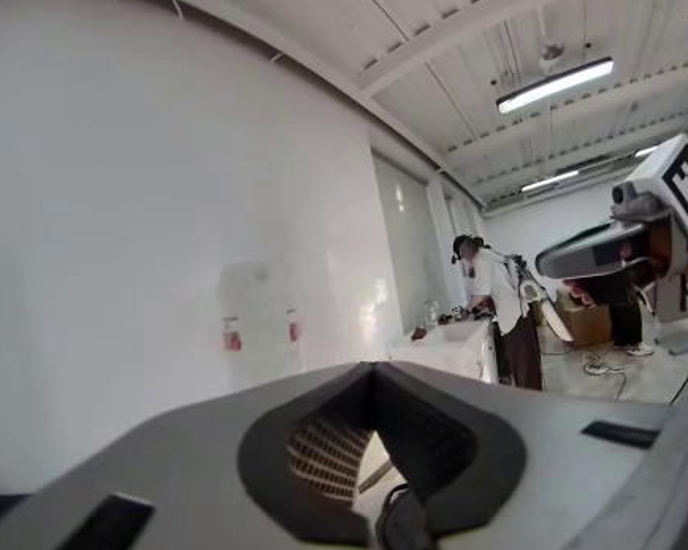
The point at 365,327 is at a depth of 1.32 m.
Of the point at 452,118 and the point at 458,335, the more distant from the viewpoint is the point at 452,118.
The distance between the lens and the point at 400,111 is 1.95 m.
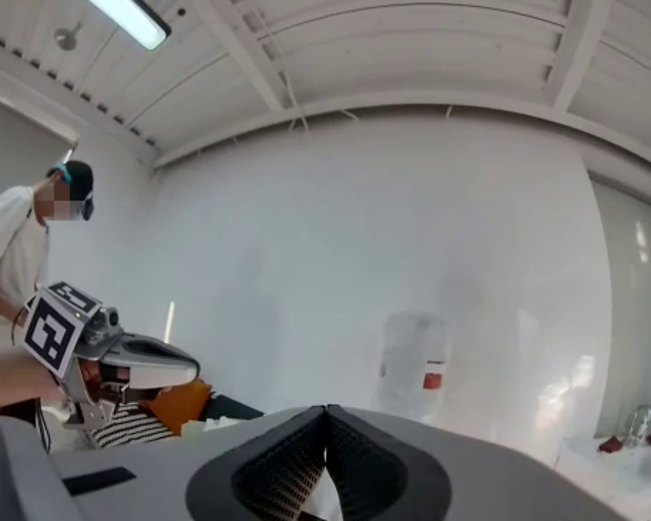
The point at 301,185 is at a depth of 1.34 m.
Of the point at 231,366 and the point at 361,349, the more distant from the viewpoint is the point at 231,366.
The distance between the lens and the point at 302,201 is 1.29 m.
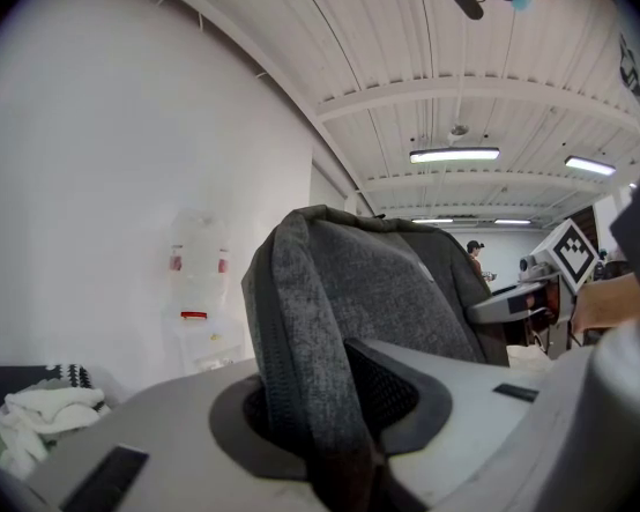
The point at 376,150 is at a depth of 2.21 m.
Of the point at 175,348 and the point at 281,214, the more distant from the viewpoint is the point at 281,214.
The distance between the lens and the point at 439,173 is 2.48 m.
